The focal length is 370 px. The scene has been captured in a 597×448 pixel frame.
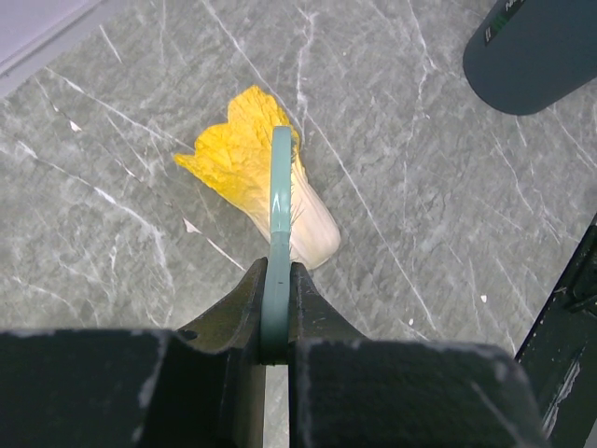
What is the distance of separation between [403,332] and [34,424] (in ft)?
1.51

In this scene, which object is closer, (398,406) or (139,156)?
(398,406)

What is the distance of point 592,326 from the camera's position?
0.48 meters

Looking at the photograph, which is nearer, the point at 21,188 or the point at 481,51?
the point at 21,188

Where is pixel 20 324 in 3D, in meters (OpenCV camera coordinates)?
(-0.302, 0.107, 0.395)

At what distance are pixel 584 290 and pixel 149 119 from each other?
0.62 metres

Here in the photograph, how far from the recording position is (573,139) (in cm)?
55.4

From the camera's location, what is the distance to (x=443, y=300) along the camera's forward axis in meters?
0.47

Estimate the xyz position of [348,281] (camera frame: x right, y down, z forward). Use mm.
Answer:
(64, 68, 455)

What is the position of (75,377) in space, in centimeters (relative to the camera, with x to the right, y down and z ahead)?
(-2.0, 1.4, 3.3)

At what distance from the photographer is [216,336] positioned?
2.86 inches

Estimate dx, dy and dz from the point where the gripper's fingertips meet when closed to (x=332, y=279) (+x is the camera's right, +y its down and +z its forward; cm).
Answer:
(5.0, 4.8, 30.4)

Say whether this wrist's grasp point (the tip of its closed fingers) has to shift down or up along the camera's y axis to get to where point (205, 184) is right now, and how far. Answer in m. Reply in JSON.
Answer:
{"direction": "up", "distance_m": 0.071}

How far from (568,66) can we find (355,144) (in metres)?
0.27

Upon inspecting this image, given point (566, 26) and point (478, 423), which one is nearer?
point (478, 423)

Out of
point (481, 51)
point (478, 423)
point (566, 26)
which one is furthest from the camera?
point (481, 51)

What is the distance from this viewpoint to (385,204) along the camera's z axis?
0.49 meters

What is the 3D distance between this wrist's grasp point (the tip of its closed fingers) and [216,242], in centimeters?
31.0

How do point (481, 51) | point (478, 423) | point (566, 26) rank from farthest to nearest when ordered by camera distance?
point (481, 51) → point (566, 26) → point (478, 423)

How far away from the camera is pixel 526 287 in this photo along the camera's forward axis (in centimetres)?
48.5

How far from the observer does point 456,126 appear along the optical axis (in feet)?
1.74

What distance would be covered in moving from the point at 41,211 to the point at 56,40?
0.777 feet

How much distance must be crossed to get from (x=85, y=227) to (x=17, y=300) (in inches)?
4.11

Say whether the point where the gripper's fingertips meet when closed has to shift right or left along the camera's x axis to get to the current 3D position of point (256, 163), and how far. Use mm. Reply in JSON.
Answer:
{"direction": "left", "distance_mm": 36}

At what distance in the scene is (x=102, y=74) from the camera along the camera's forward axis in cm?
47.7

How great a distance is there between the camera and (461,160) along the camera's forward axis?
1.701 ft

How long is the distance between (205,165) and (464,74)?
16.79 inches
